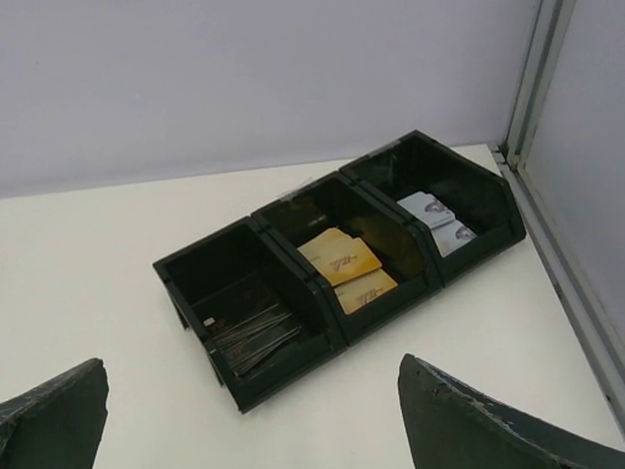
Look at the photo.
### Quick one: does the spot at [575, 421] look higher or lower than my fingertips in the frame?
In the frame, the spot at [575, 421] appears lower than the fingertips.

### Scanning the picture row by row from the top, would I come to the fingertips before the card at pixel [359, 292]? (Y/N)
N.

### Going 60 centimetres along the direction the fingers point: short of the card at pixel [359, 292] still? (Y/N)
N

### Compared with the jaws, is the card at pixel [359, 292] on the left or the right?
In the photo, the card at pixel [359, 292] is found to the right of the gripper.

